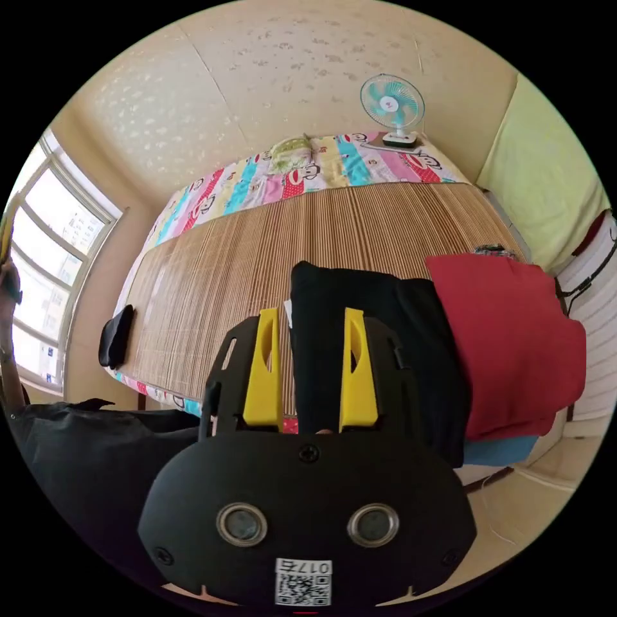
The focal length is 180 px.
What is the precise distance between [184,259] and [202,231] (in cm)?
16.0

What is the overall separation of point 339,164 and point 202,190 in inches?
37.09

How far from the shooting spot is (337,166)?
2.220ft

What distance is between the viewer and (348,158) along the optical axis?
27.35 inches

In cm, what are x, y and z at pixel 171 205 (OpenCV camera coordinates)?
(-113.0, -89.9, 105.4)

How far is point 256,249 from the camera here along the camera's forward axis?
57.5 cm

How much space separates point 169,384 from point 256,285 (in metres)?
0.457

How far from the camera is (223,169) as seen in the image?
99.3cm

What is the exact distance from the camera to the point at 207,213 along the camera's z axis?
31.00 inches

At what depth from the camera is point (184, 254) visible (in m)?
0.694

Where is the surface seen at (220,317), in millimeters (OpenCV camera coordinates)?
(-269, 7, 511)

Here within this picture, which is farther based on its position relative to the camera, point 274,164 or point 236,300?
point 274,164

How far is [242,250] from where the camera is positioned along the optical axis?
23.23 inches

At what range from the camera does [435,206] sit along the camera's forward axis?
18.60 inches

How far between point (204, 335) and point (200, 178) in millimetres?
1445

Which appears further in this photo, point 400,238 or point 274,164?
point 274,164

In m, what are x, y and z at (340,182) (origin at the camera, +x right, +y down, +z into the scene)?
(0.130, -0.546, 0.619)

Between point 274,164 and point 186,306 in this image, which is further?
point 274,164

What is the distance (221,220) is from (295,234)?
0.431 meters

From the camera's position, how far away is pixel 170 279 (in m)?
0.662

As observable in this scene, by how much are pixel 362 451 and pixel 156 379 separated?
0.769 metres
